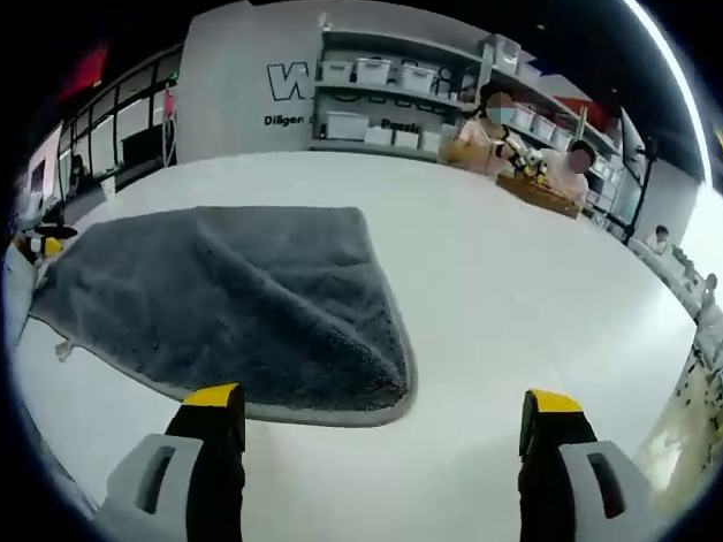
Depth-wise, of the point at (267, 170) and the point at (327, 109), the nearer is the point at (267, 170).
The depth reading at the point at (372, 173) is 656 mm.
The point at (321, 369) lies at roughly 150 mm from the camera.
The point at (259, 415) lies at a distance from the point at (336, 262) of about 165 mm.
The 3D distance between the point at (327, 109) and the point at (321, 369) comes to 2760 mm.
